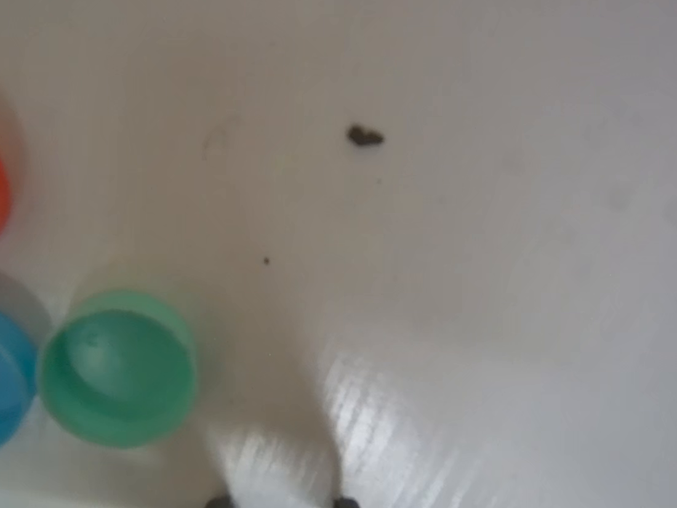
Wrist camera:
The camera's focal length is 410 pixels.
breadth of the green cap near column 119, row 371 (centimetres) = 2.5
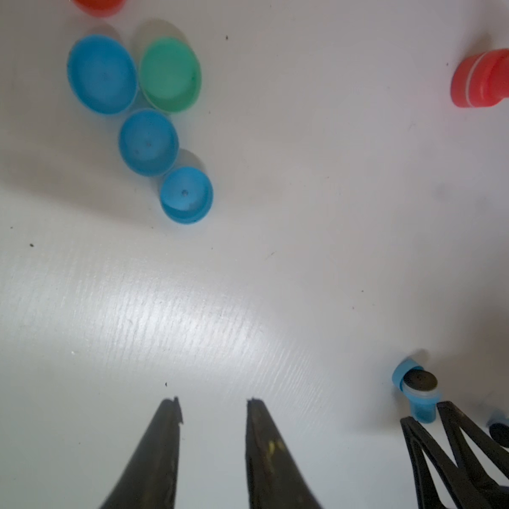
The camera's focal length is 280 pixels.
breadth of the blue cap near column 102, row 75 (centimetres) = 2.6
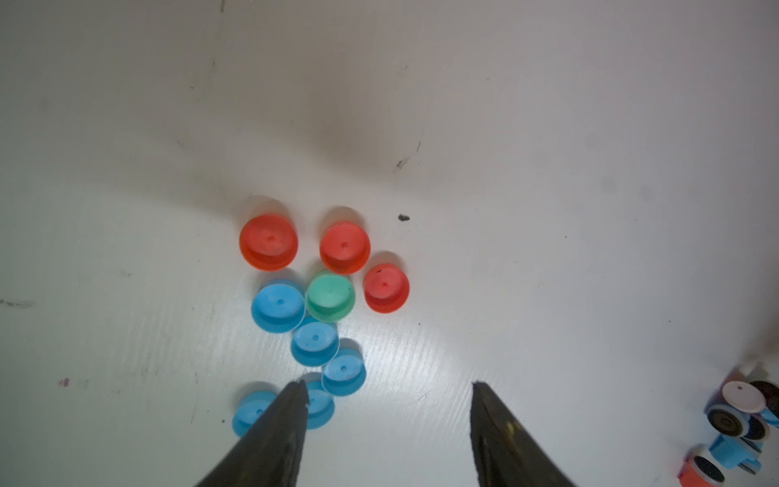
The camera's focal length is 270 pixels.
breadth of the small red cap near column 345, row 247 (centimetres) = 2.6
